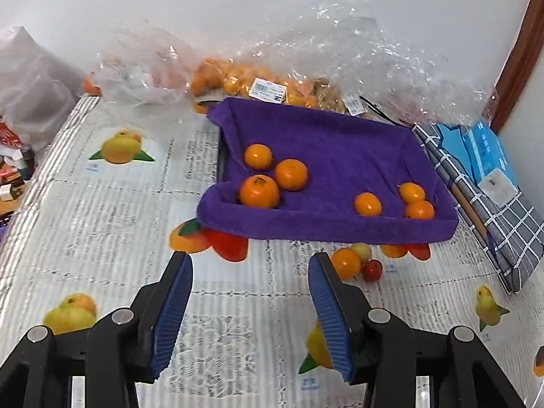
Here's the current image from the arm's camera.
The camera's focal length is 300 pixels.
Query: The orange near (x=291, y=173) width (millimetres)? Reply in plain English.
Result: The orange near (x=291, y=173) is roughly 40 millimetres across.
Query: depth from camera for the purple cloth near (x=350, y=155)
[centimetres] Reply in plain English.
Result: The purple cloth near (x=350, y=155) sits 43.6 centimetres from the camera.
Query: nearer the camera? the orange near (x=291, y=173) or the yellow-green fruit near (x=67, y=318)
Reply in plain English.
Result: Of the yellow-green fruit near (x=67, y=318) and the orange near (x=291, y=173), the one nearer the lens is the yellow-green fruit.
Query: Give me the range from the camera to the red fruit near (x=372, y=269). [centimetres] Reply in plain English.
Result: The camera sees the red fruit near (x=372, y=269) at a depth of 29.0 centimetres.
